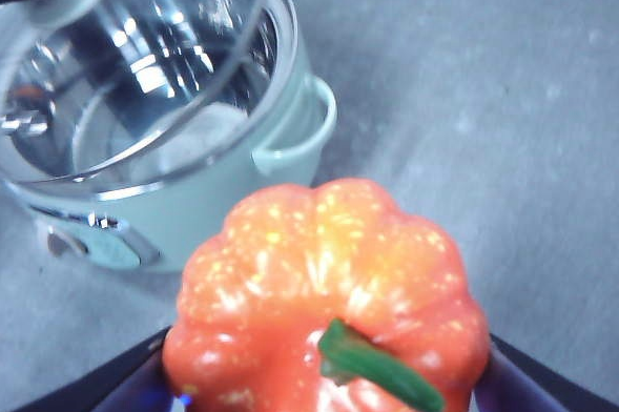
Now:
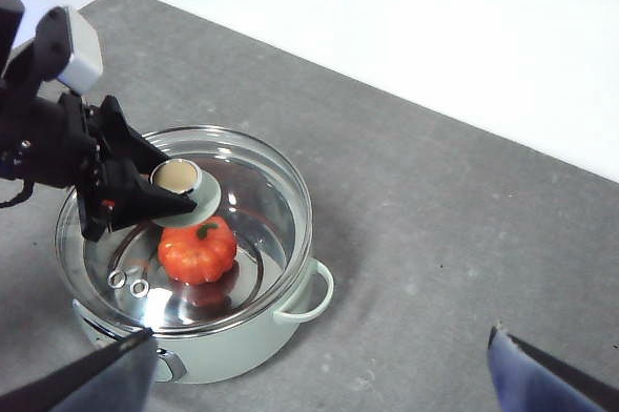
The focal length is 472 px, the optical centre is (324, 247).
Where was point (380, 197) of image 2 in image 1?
[415, 13]
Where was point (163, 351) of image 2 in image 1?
[114, 222]
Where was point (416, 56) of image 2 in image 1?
out of view
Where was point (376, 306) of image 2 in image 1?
[417, 153]
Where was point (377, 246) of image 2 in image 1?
[414, 77]
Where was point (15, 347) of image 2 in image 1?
out of view
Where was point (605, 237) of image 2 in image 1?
out of view
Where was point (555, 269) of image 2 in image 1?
out of view
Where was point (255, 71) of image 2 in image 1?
out of view
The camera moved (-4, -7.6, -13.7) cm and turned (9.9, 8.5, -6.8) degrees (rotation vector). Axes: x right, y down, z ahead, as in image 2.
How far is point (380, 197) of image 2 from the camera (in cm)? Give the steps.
Same point in image 1: (415, 13)
Lens distortion: small
Corrected for the turn = (415, 13) rotated by (-9.9, -8.5, 6.8) degrees = (361, 118)
Disparity in y = 118 - 197 = -79 px
Pixels from centre = 118 - 247 = -129 px
Depth = (focal length * move down - pixels from centre * move ahead) / disparity = (472 * (-7.6) - (-129) * (-13.7)) / (-79) = (-3587.2 - 1767.3) / (-79) = -5354.5 / (-79) = 67.8 cm
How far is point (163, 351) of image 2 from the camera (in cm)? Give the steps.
Same point in image 1: (114, 222)
Lens distortion: small
Corrected for the turn = (114, 222) rotated by (-9.9, -8.5, 6.8) degrees = (23, 274)
Disparity in x = 23 - 163 = -140 px
Pixels from centre = 23 - 324 = -301 px
Depth = (focal length * move right - pixels from centre * move ahead) / disparity = (472 * (-4) - (-301) * (-13.7)) / (-140) = (-1888 - 4123.7) / (-140) = -6011.7 / (-140) = 42.9 cm
